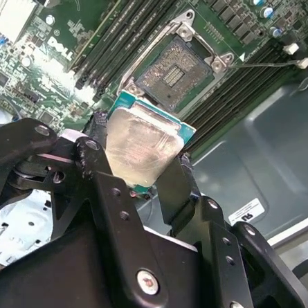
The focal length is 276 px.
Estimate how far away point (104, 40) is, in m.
0.251
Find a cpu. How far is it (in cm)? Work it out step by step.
Position in the image: (137, 137)
Edges: (106, 125), (169, 161)
Span in the image = sqrt((169 - 106)^2 + (161 - 125)^2) = 73 px
Real span: about 4.0 cm
Depth = focal length * real span / span in the image = 276 * 4.0 / 73 = 15.1 cm
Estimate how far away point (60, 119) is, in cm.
30.3
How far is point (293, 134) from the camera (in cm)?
23.8
